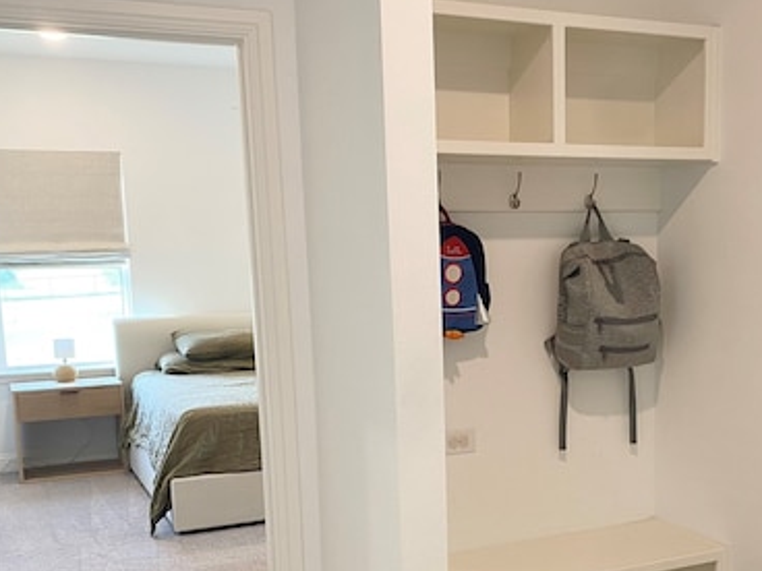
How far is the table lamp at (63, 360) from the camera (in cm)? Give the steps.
Endpoints: (63, 337), (66, 383)
Real size ≈ 30.7 cm
Size in pixels = √((66 − 63)² + (383 − 337)²) = 46 px
Focal length ≈ 990 px
Depth = focal length × real size ÷ size in pixels = 990 × 30.7 ÷ 46 = 660.7 cm
